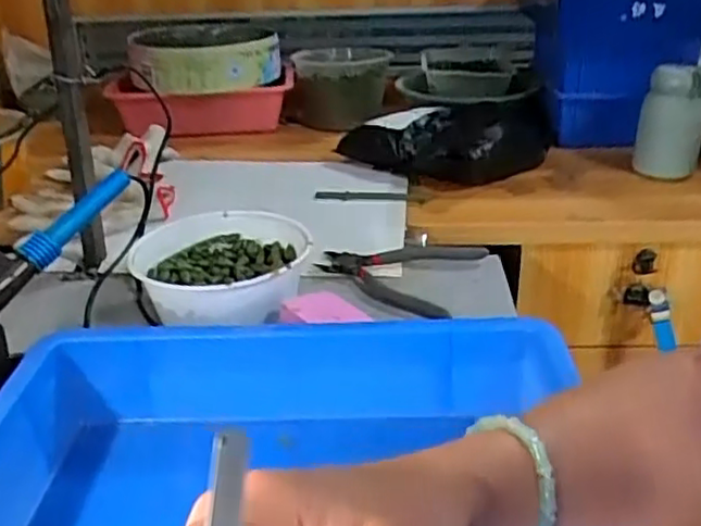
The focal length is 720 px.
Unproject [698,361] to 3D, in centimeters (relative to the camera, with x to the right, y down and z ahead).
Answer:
(17.4, 4.9, 35.9)

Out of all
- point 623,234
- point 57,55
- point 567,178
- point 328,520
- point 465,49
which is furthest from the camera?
point 465,49

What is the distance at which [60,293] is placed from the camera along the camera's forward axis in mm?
784

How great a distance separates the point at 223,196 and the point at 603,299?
53.4 cm

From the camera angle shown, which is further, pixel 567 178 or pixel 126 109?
pixel 126 109

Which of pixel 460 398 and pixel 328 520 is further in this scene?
pixel 460 398

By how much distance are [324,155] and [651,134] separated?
0.480 metres

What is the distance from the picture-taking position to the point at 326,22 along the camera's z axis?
153.2 cm

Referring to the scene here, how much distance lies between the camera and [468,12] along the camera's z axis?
56.27 inches

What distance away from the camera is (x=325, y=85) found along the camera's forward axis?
126.2 cm

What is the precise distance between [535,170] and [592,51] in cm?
19.2

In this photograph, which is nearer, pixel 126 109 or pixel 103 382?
pixel 103 382

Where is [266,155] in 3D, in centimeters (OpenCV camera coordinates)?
(-13.2, -16.9, 113.3)

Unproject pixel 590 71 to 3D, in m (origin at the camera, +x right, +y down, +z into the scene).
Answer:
(0.349, -0.279, 1.044)

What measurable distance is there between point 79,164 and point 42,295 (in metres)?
0.147

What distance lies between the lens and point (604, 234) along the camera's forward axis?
0.860 metres

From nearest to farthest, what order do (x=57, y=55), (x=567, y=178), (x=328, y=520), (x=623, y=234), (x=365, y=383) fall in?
1. (x=328, y=520)
2. (x=365, y=383)
3. (x=57, y=55)
4. (x=623, y=234)
5. (x=567, y=178)

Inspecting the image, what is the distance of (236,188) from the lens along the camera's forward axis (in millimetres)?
1044

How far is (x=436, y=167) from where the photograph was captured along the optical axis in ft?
3.179

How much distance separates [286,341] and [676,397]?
26.7 cm

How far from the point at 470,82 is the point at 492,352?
0.764m

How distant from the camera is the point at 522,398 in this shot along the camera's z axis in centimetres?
53.1

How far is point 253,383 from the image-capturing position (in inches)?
20.99
